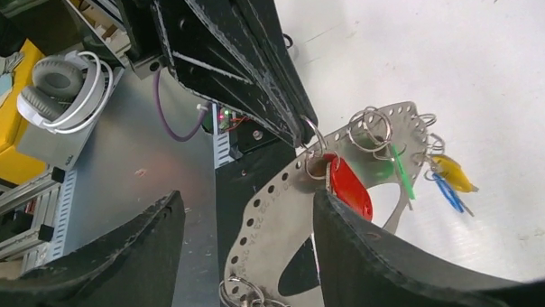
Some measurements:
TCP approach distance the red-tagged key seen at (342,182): 0.029 m.
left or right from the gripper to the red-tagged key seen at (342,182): Right.
